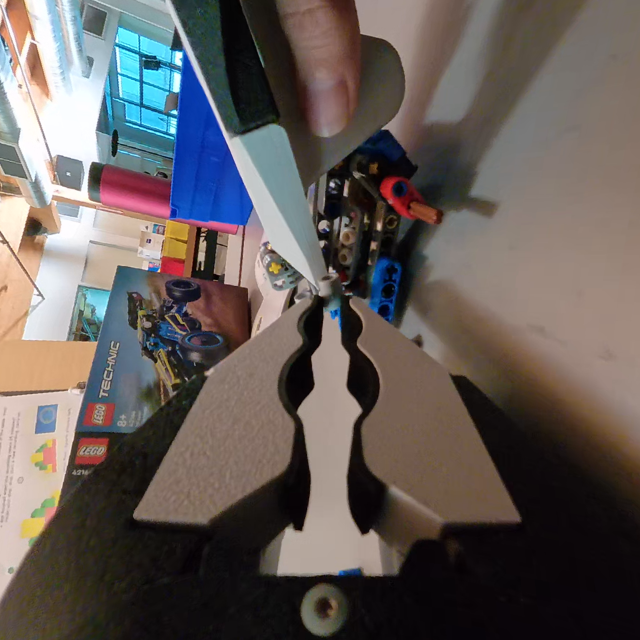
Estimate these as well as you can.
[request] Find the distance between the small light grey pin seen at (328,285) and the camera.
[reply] roughly 5in
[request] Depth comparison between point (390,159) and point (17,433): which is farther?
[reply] point (17,433)
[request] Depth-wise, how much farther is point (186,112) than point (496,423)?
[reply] roughly 12in
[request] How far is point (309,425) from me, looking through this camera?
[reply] roughly 9in
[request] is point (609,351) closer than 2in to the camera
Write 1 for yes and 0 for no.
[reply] 0
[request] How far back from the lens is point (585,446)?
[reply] roughly 3in
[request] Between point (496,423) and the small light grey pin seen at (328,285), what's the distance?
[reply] roughly 3in
